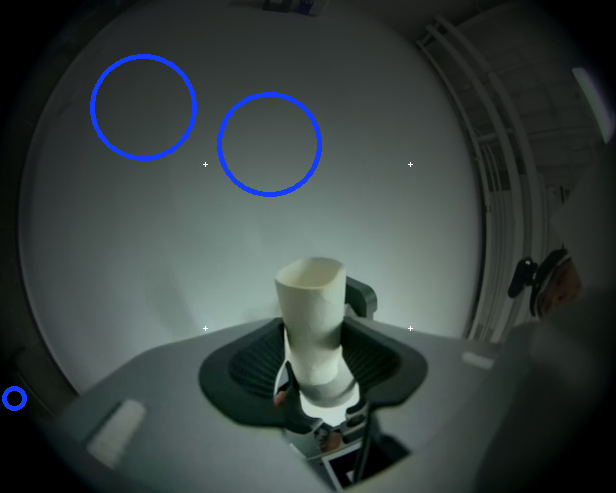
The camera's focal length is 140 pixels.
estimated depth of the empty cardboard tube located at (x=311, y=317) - 8.9cm
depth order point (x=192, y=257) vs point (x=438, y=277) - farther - Point (x=438, y=277)
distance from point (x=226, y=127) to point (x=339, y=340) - 31.7cm
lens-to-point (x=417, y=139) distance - 30.7cm
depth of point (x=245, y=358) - 6.2cm
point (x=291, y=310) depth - 9.2cm
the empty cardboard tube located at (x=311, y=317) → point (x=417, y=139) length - 52.3cm
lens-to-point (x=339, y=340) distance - 10.3cm
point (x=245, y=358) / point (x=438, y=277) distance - 52.4cm
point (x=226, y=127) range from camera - 17.6cm
